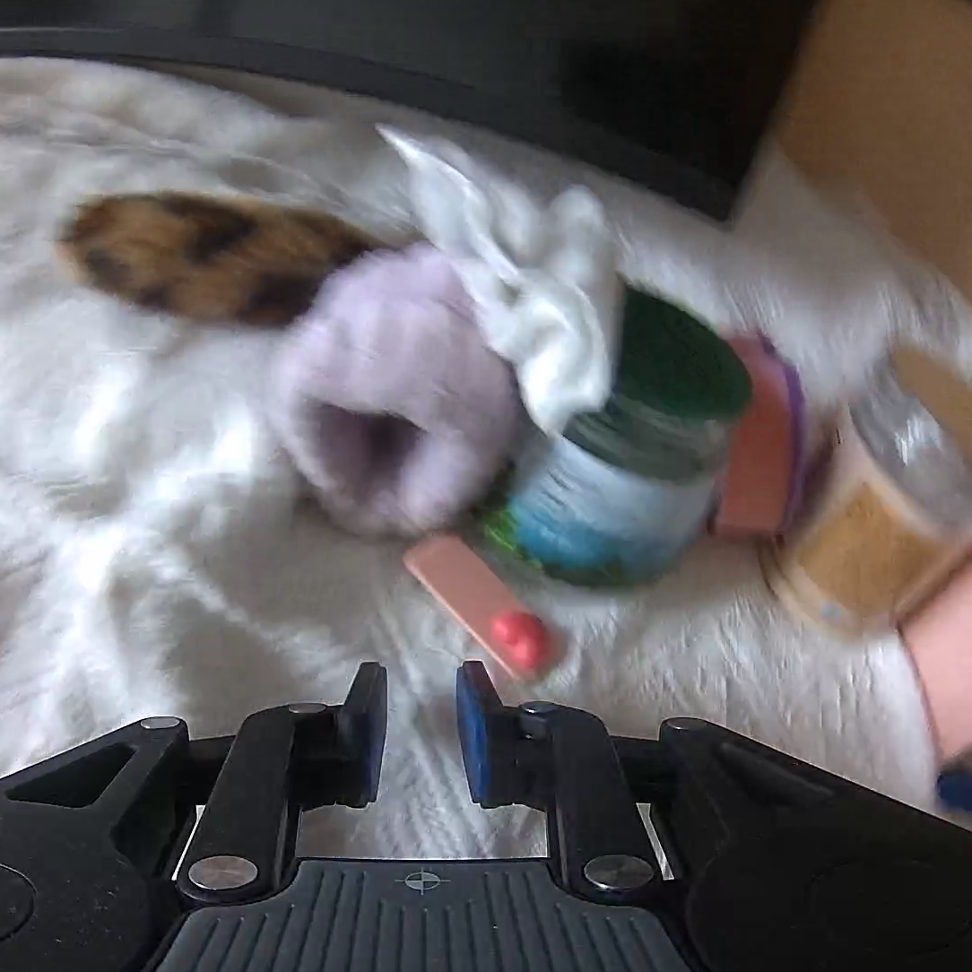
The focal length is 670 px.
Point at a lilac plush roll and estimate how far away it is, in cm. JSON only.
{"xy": [400, 415], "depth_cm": 16.4}
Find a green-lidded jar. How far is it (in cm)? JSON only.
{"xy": [604, 504], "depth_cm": 17.6}
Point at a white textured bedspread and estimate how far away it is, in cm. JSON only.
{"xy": [2, 516], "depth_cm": 16.7}
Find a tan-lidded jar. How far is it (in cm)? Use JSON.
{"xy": [918, 476], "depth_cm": 17.2}
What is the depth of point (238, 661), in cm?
16.0
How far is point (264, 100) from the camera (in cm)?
30.5
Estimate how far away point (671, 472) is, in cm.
16.9
